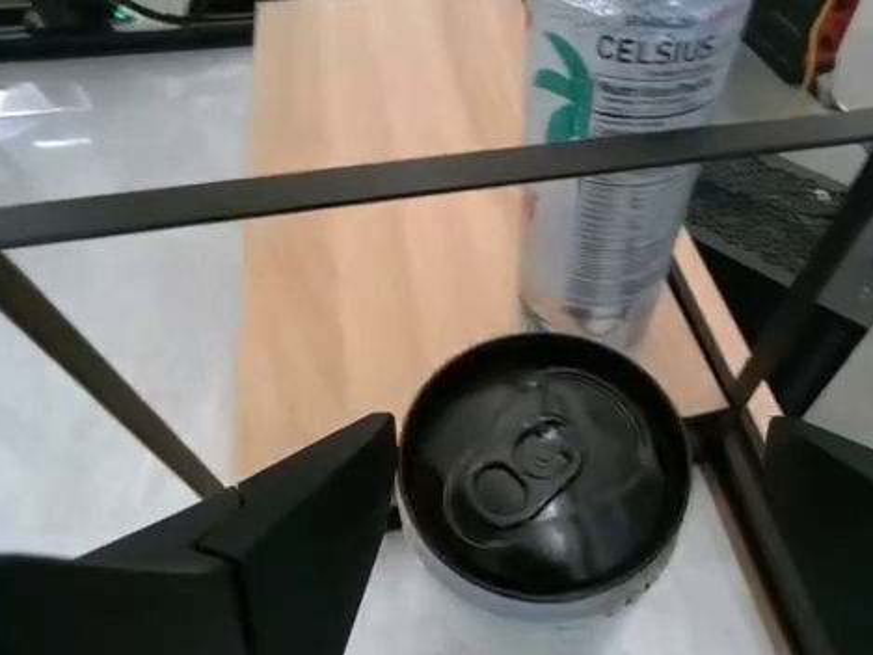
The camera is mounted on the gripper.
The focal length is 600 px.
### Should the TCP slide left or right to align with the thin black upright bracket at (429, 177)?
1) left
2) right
1

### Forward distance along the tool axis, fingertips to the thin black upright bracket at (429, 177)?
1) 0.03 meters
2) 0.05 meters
1

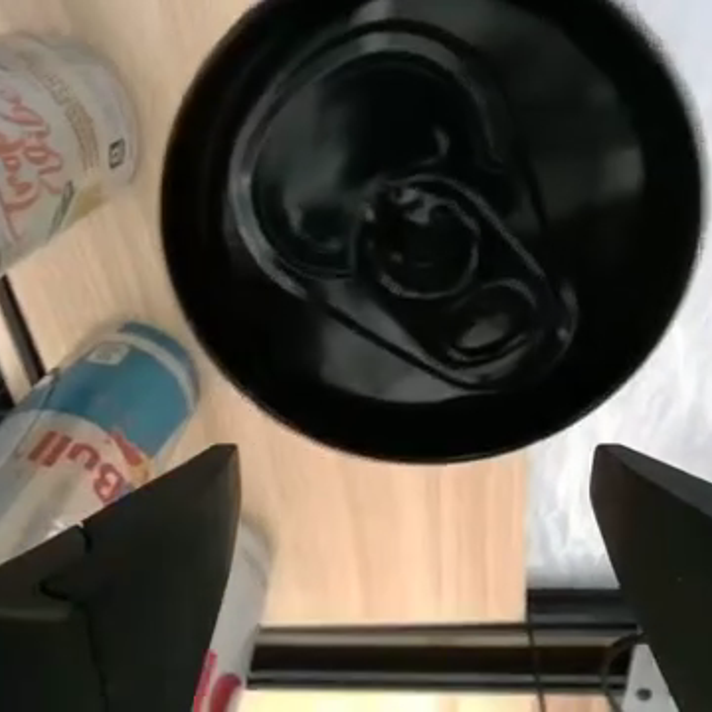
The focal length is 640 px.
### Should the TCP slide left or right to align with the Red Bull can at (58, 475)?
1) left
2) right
1

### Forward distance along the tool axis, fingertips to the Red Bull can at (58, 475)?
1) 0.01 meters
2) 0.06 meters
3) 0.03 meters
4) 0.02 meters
2

